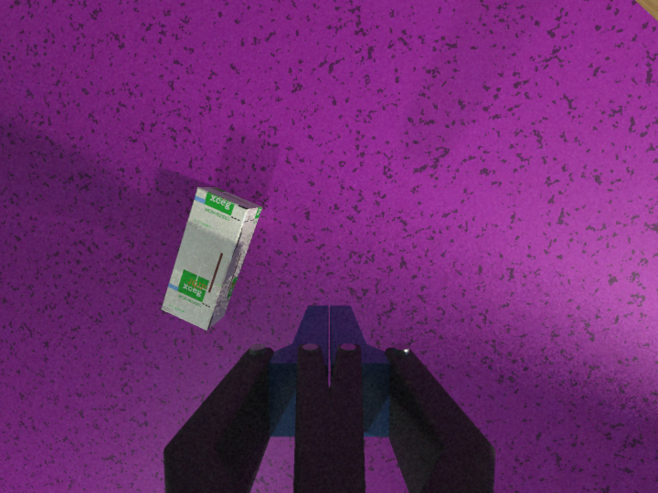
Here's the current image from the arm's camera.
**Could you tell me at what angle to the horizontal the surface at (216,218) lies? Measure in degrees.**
0

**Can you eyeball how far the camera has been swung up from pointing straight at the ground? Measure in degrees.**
13

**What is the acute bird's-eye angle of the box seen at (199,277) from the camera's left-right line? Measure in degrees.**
68

